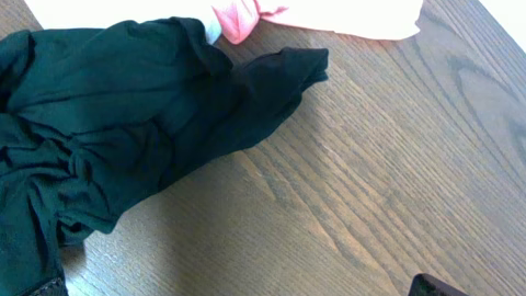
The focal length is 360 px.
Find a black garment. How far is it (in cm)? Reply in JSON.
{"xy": [64, 120], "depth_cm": 19.7}
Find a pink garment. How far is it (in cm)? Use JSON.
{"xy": [363, 3], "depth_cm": 33.2}
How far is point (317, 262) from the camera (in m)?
0.299
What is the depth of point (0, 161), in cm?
17.5
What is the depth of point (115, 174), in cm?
21.4
